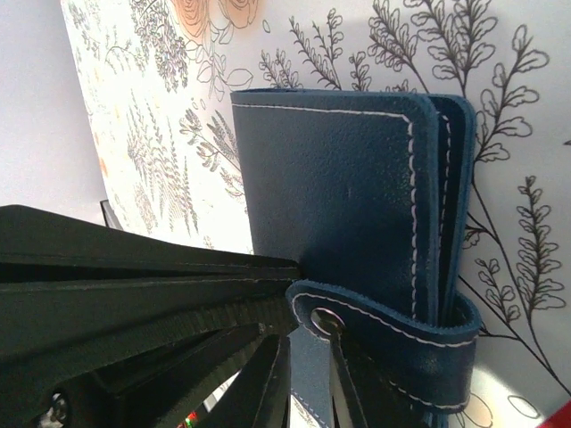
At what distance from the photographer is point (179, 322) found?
87 millimetres

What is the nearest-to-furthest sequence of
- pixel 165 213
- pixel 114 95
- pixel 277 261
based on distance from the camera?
pixel 277 261, pixel 165 213, pixel 114 95

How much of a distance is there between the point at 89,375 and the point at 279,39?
0.105 meters

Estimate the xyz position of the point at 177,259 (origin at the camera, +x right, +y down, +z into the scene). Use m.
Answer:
(-0.027, 0.011, 0.098)

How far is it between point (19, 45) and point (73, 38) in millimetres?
88

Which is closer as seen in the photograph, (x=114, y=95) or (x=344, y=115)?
(x=344, y=115)

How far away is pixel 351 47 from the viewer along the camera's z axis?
0.089 m

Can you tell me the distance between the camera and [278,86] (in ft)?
0.391

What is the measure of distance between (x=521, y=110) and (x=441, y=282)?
1.38 inches

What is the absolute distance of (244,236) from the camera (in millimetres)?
176

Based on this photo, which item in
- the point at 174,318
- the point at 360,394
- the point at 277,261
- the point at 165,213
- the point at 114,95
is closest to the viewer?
the point at 360,394

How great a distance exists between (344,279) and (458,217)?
31 millimetres

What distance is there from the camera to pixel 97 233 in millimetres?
98

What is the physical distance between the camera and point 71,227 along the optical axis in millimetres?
97

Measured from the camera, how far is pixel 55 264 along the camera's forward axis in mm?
86

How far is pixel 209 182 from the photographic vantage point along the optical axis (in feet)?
0.642

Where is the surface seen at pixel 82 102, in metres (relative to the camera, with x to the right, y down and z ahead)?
(-0.266, -0.146, 0.517)

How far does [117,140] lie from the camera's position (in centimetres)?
36.6

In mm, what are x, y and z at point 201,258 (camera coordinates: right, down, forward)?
(-22, 11, 100)

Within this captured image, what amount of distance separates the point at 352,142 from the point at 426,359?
0.148ft

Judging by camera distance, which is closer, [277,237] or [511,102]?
[511,102]

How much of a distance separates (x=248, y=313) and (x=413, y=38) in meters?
0.073
